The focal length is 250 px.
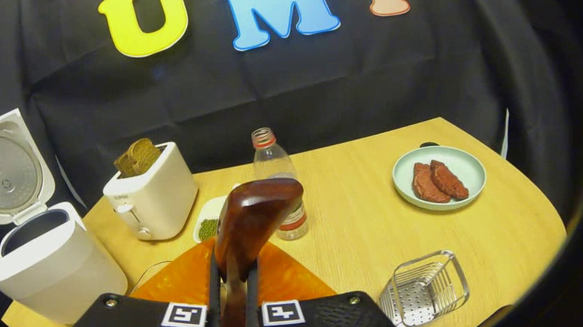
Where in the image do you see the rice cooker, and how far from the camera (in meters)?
(57,266), 0.176 meters

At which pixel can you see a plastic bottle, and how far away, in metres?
(273, 161), 0.342 metres

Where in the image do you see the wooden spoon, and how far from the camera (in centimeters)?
[248,230], 9.0 centimeters

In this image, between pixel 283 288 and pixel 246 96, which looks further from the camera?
pixel 246 96

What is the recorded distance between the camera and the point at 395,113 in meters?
0.769

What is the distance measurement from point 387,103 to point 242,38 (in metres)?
0.519

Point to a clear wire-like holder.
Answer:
[423,290]

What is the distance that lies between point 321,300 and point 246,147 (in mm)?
756

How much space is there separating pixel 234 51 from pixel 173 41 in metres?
0.205

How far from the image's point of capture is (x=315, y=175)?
23.87 inches

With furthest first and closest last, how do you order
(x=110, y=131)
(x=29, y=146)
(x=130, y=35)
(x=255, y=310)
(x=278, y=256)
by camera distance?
(x=110, y=131) > (x=130, y=35) > (x=29, y=146) > (x=278, y=256) > (x=255, y=310)

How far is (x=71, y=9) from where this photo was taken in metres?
0.446

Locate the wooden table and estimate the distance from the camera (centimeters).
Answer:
(411, 236), 36.2 centimeters

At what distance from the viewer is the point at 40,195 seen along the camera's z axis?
0.310 m

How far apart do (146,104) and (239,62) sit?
361 millimetres

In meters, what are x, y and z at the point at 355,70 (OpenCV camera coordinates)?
(0.217, -0.318, 0.698)

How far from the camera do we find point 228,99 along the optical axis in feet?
2.365

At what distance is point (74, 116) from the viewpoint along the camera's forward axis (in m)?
0.660

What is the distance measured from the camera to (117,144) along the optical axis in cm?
75.0

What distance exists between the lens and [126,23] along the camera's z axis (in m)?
0.542

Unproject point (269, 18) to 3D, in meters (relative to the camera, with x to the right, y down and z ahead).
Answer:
(-0.040, -0.487, 0.609)

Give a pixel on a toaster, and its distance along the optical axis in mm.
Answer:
[152, 198], 414 mm

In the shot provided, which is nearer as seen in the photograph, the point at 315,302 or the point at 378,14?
the point at 315,302
